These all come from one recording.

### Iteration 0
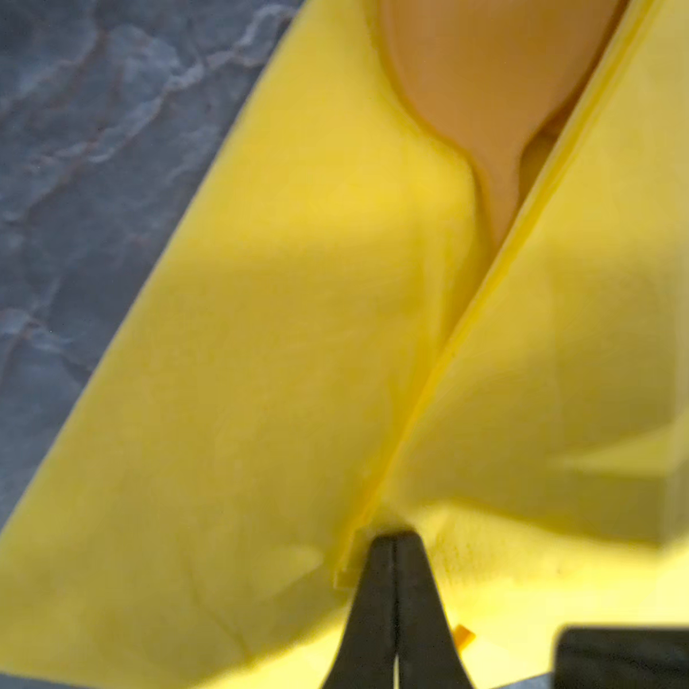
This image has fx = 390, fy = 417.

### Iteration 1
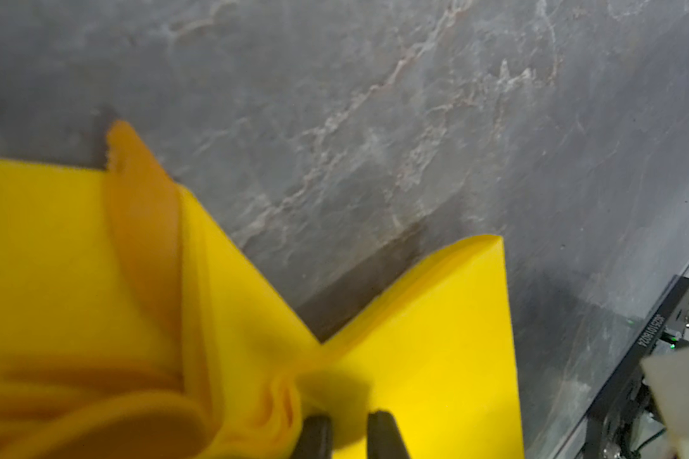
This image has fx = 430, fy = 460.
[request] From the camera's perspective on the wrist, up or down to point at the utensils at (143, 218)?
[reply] up
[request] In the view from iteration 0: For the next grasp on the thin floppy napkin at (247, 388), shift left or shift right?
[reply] left
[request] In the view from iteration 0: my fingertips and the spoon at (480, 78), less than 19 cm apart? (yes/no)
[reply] yes
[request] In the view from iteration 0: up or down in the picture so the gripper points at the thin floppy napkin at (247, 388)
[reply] up
